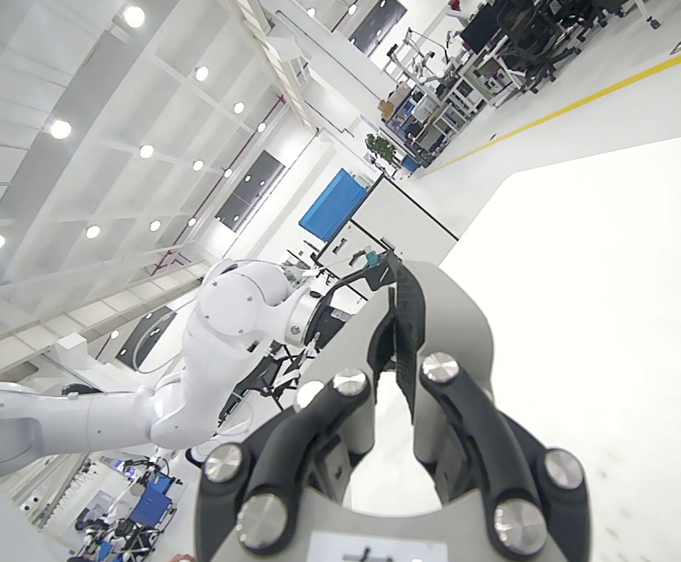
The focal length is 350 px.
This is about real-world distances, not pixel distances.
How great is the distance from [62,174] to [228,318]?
15.071 ft

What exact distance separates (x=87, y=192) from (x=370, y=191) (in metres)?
3.853

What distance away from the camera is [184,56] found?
13.887ft

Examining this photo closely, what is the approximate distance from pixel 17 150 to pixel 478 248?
14.073 feet

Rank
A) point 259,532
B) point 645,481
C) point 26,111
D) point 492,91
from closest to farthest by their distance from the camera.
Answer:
point 259,532
point 645,481
point 26,111
point 492,91

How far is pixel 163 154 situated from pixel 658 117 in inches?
212.37

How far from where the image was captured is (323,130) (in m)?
6.049

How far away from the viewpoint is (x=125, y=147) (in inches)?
168.67

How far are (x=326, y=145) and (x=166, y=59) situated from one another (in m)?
2.601

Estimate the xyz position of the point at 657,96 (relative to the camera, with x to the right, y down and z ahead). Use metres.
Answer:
(1.683, -0.991, 1.611)

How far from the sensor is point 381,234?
7.351ft

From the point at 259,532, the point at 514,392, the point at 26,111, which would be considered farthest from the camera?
the point at 26,111

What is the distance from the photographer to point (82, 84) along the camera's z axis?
11.028ft

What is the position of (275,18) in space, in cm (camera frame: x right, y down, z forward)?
(-88.0, -357.0, 466.0)

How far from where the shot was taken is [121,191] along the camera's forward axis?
4774 millimetres

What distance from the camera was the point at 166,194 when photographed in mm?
5516

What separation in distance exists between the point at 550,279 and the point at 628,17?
402.2cm

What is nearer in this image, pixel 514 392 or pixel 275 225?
pixel 514 392

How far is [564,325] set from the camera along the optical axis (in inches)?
12.33

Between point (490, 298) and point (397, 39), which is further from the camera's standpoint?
point (397, 39)

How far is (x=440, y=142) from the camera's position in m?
5.797

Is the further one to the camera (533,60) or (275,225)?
(275,225)

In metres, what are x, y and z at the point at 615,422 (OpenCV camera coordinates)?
(0.188, 0.096, 0.215)
